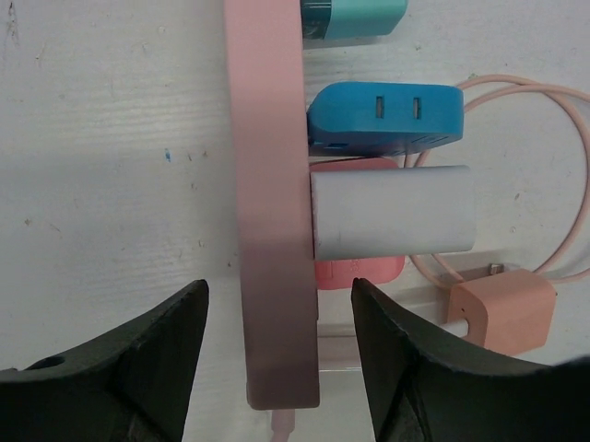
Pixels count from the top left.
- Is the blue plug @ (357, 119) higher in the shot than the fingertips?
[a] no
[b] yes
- [b] yes
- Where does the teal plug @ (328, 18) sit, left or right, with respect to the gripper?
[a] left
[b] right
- [b] right
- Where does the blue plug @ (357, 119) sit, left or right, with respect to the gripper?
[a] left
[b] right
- [b] right
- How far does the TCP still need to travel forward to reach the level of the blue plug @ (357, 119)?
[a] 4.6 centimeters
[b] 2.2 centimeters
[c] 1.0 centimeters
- [b] 2.2 centimeters
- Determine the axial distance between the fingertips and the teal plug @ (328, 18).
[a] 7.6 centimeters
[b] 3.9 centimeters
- [a] 7.6 centimeters
